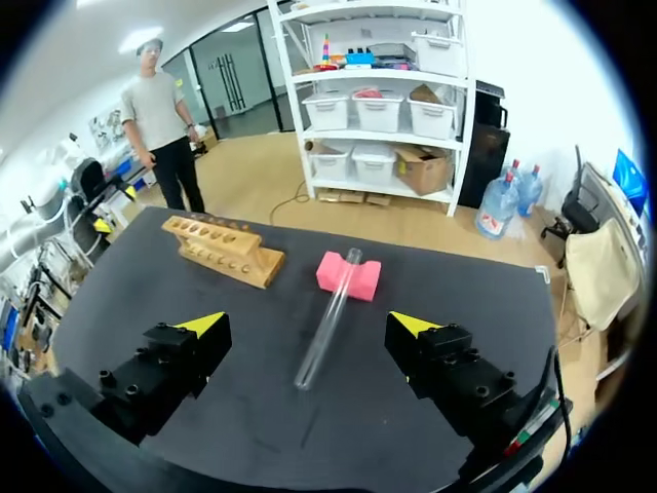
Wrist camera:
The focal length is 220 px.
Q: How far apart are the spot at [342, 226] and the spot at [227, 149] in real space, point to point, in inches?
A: 110.5in
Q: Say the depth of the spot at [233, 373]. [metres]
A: 0.235m
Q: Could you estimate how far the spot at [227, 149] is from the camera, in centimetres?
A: 325.8cm
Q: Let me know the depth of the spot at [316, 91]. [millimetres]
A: 1557mm
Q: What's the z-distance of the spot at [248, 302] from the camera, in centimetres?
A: 31.5cm
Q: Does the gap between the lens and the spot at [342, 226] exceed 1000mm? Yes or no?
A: Yes
